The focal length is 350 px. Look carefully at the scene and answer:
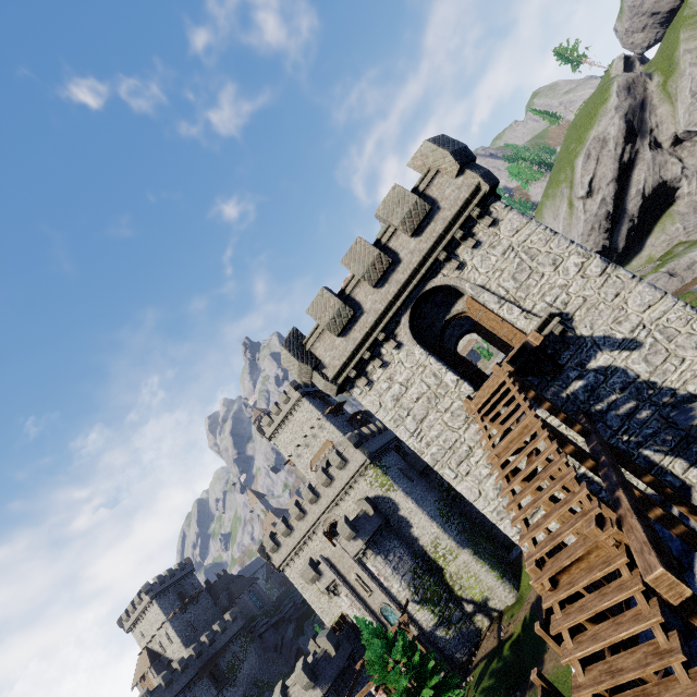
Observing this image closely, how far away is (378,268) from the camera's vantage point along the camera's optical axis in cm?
1417

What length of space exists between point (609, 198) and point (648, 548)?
70170 mm

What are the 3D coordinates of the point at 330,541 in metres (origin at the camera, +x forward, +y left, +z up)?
(42.91, 2.21, -23.80)

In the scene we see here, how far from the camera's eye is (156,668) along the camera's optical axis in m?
64.2

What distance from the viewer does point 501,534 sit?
42656 millimetres

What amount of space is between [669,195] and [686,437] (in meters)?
68.6

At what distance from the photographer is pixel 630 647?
5809 mm

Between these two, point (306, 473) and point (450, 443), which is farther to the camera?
point (306, 473)

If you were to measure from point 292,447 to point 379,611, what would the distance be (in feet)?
89.5

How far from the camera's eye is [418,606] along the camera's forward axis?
118ft

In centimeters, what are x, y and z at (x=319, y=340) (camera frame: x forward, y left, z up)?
(1536, 127, 36)

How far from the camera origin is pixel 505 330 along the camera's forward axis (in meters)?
13.7

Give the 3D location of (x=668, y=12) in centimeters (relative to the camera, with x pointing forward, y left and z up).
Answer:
(6381, -5853, 6152)

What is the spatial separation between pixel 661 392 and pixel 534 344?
4.67 m

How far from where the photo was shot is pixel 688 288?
47.9 m

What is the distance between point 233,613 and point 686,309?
8428 centimetres

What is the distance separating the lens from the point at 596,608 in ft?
17.2

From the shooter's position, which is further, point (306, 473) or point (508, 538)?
point (306, 473)

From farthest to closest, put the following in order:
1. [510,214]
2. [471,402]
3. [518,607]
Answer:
[518,607] → [510,214] → [471,402]

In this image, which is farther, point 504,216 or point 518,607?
point 518,607

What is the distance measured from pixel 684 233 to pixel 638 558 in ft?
246

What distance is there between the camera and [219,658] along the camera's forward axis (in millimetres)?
59906

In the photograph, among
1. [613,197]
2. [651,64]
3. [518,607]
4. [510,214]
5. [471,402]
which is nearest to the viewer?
[471,402]
